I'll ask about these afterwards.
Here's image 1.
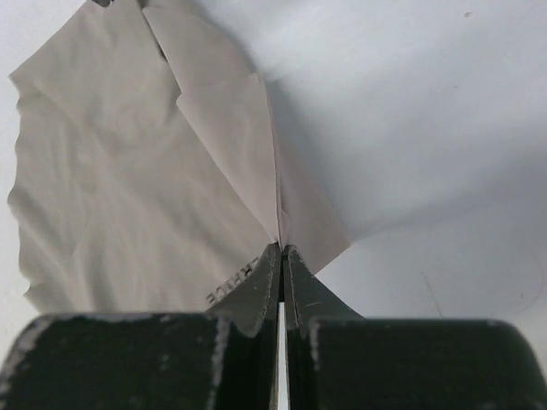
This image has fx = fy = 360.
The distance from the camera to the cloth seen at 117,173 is 241 millimeters.
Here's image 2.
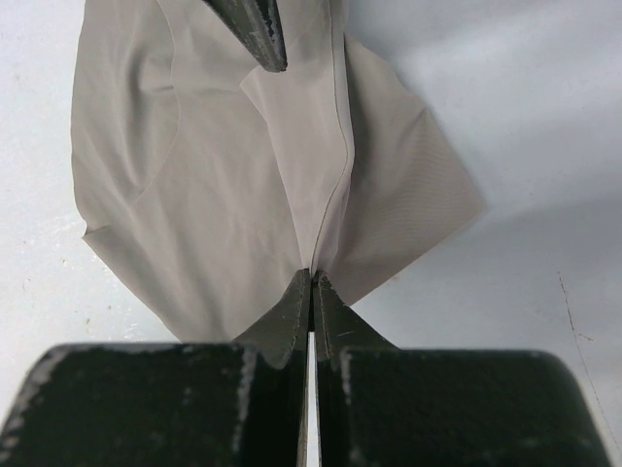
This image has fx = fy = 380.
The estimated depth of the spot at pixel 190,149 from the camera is 197 millimeters.
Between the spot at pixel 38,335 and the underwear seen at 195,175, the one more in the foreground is the underwear seen at 195,175.
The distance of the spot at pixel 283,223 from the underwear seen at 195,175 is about 54 millimeters.
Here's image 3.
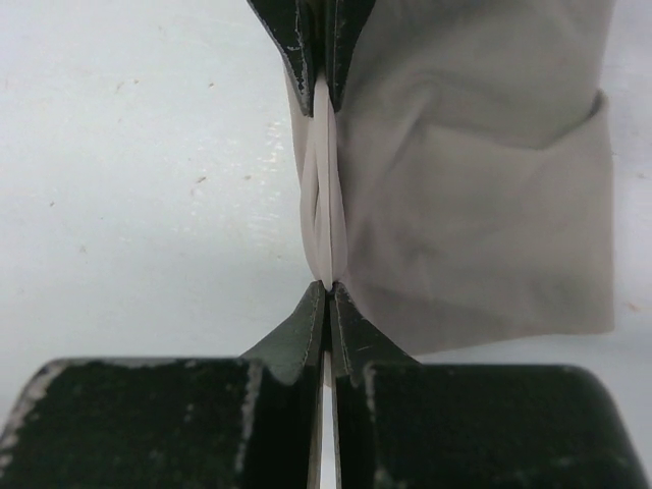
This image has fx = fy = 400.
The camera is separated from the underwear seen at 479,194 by 163 millimeters.
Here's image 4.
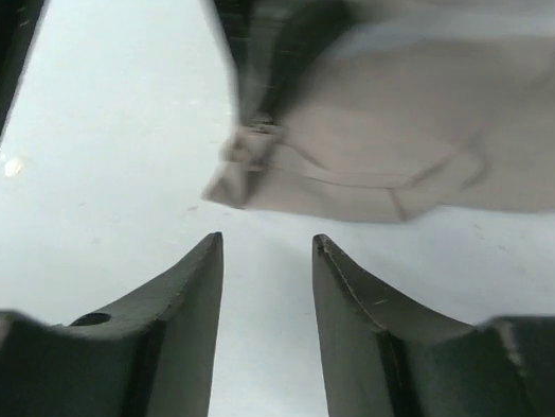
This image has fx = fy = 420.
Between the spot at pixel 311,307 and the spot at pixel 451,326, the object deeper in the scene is the spot at pixel 311,307.
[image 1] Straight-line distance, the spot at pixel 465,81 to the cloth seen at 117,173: 216 millimeters.
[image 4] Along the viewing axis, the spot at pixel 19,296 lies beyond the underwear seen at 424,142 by 39 millimeters.
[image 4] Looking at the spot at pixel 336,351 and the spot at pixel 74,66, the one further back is the spot at pixel 74,66.
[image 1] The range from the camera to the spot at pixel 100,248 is 248 millimeters.
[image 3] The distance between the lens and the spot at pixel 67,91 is 172 millimeters.
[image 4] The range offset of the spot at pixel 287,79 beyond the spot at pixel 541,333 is 153 millimeters.
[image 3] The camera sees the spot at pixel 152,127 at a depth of 171 millimeters.
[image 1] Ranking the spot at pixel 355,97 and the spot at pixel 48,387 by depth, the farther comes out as the spot at pixel 355,97.
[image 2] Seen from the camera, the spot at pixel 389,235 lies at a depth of 172 millimeters.
